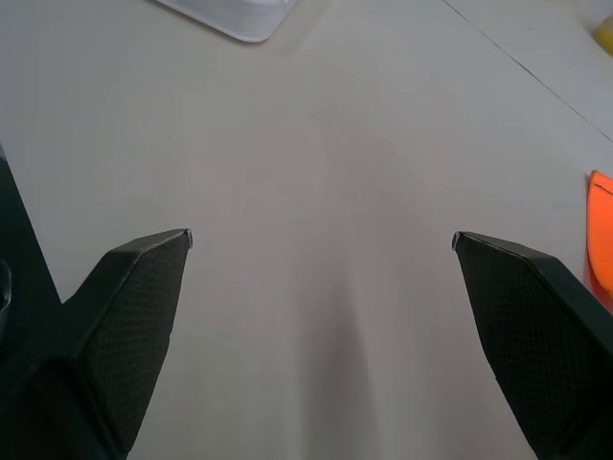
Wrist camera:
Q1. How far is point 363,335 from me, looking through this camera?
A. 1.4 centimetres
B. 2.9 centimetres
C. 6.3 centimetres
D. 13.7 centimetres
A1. D

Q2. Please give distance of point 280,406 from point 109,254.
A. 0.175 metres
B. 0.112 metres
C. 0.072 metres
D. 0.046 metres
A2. C

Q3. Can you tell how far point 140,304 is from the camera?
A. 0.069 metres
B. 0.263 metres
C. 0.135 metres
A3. A

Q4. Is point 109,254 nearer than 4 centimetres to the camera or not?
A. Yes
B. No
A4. B

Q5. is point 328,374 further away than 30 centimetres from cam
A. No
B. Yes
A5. A

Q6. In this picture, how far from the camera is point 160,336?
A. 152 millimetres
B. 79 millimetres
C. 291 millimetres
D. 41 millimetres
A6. B

